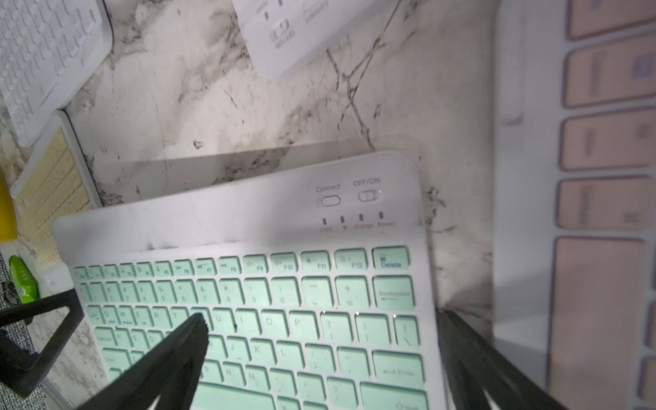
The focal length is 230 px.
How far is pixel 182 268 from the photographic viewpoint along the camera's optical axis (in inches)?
4.85

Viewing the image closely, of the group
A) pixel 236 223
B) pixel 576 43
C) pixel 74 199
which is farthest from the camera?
pixel 74 199

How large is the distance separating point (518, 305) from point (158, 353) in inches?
4.81

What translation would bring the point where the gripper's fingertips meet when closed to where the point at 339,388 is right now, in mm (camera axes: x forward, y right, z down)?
(7, 7, 28)

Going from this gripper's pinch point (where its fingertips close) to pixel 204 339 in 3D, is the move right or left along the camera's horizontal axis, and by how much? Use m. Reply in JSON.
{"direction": "left", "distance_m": 0.050}

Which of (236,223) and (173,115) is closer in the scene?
(236,223)

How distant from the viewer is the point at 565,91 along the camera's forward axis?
6.6 cm

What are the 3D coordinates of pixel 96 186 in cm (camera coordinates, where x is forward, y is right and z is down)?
(20.8, -20.4, -1.2)

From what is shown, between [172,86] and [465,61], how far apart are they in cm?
15.2

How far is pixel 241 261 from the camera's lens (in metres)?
0.109

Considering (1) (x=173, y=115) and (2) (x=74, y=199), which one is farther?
(2) (x=74, y=199)

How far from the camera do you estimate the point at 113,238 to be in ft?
0.461

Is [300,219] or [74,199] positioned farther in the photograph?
[74,199]

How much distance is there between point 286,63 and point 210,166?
72 mm

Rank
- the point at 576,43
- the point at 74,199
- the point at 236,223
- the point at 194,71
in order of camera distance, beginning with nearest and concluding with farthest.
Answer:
the point at 576,43, the point at 236,223, the point at 194,71, the point at 74,199

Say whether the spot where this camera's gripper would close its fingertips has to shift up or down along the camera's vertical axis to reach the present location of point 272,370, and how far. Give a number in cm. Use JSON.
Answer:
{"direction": "down", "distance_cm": 2.8}

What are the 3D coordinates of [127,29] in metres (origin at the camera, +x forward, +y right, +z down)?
(0.147, -0.125, -0.103)

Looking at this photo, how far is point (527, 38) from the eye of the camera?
0.219 ft

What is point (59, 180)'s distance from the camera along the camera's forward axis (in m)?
0.242

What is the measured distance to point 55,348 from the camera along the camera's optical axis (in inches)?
6.67

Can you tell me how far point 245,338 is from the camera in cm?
11.6

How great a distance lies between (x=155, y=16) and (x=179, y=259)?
13.2 cm

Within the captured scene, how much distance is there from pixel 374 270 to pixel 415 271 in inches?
0.57

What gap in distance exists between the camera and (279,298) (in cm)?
10.5

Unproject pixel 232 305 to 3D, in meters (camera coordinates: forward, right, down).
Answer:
(0.115, -0.045, 0.049)

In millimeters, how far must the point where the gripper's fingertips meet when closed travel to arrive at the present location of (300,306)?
14

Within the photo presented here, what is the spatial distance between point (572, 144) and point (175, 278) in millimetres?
175
